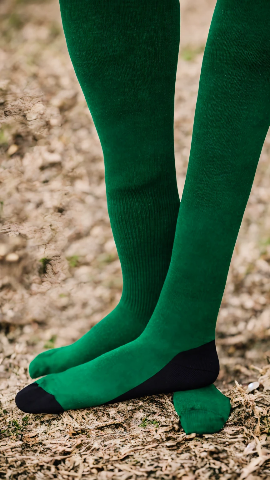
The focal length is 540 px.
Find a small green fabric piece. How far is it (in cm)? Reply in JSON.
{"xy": [202, 410], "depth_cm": 62.9}
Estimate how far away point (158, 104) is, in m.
0.655
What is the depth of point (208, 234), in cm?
60.0
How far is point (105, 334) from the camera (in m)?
0.754
